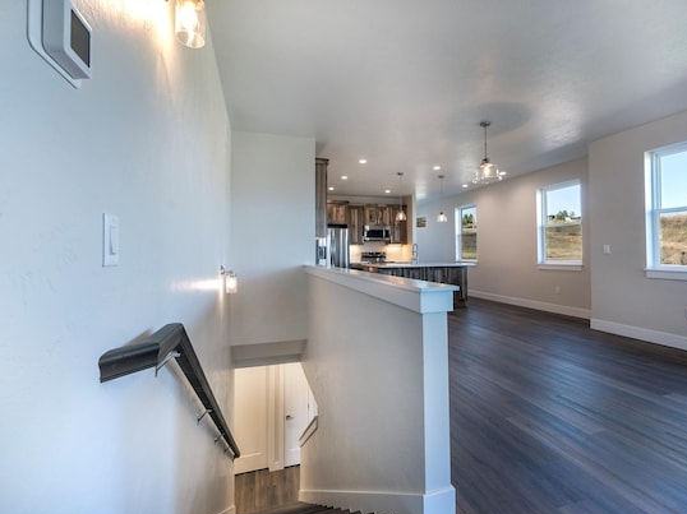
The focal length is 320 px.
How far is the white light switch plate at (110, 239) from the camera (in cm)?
76.0
